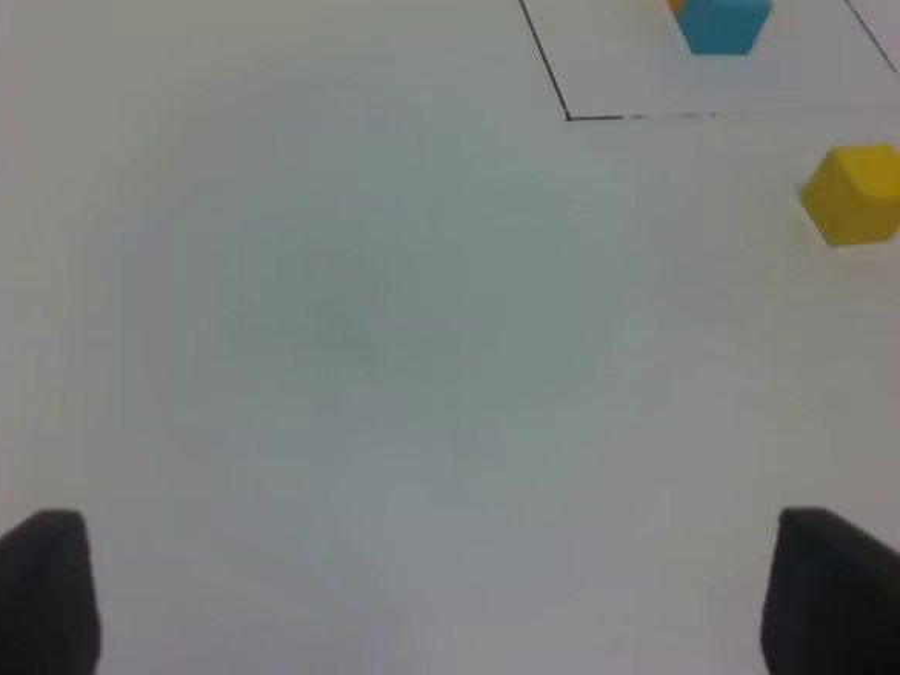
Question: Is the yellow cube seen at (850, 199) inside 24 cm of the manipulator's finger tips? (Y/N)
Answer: N

